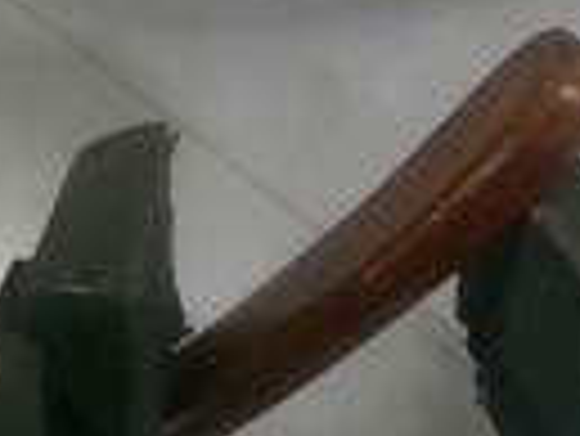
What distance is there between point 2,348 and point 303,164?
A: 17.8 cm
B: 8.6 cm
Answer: B
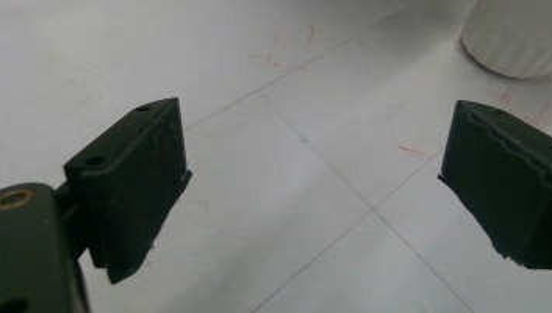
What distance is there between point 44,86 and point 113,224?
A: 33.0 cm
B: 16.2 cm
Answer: B
